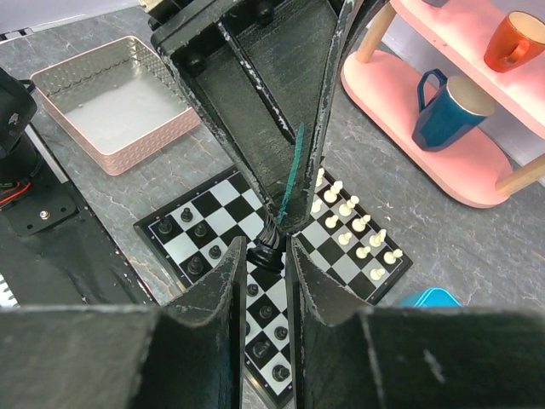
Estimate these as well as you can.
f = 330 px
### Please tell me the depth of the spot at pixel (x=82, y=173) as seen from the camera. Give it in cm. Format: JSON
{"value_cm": 45.3}

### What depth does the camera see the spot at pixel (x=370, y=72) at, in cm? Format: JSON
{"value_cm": 64.8}

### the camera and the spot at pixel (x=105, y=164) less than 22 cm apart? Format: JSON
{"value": false}

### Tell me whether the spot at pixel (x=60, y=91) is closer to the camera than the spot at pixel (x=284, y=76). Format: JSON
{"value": false}

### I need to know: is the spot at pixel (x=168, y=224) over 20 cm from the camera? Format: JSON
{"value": true}

